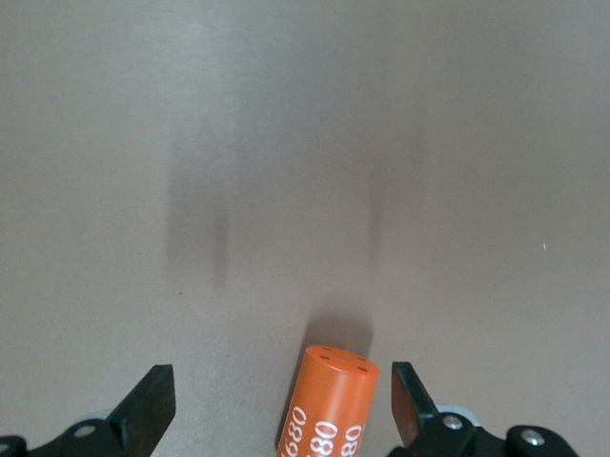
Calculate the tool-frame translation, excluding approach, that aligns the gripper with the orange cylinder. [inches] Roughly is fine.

1 to the right; 1 down

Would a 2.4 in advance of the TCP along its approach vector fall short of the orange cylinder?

No

